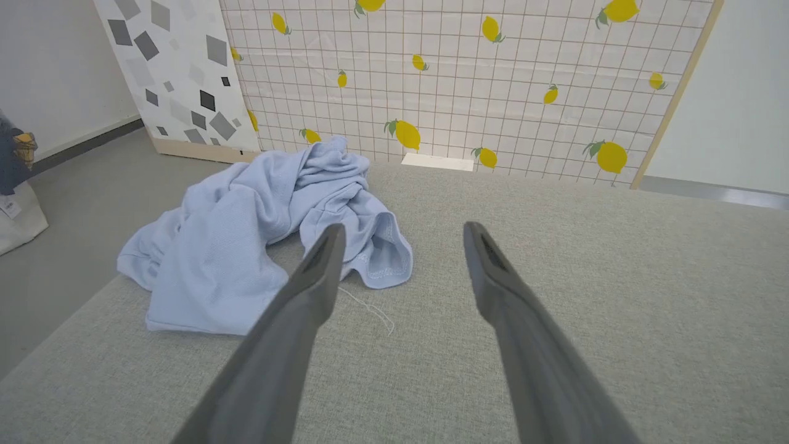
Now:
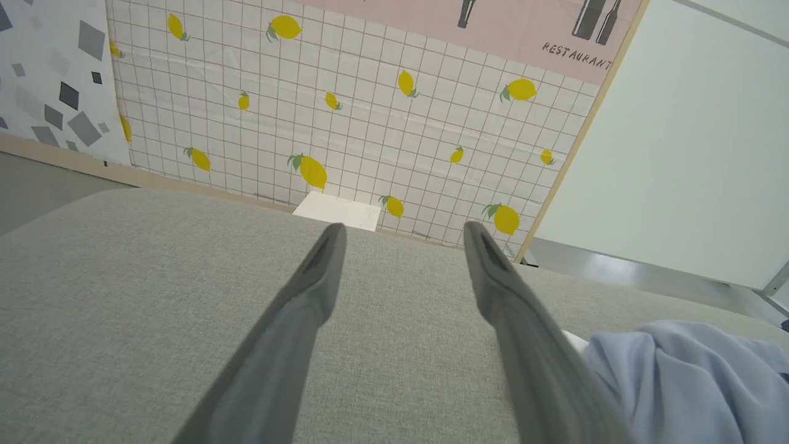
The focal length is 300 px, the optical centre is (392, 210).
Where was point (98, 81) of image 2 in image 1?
[227, 84]
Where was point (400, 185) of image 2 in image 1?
[491, 135]
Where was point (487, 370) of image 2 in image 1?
[600, 262]
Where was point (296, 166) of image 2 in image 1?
[392, 132]
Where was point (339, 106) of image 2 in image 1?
[426, 66]
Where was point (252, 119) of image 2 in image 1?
[350, 94]
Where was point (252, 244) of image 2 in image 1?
[388, 185]
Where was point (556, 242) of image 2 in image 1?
[673, 178]
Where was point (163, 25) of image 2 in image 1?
[269, 24]
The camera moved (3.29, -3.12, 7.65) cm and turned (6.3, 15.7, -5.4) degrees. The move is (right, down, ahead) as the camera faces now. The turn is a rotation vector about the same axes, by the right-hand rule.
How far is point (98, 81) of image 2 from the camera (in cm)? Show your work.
Same point in image 1: (227, 84)
Lens distortion: too large to triangulate
Depth: about 79.0 cm
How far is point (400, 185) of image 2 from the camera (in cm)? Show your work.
Same point in image 1: (491, 135)
Lens distortion: small
With the camera's turn undone = (491, 135) rotated by (-6.3, -15.7, 5.4) degrees = (409, 177)
Disparity in x = 409 - 400 = 9 px, too small to triangulate
Depth: about 87.3 cm
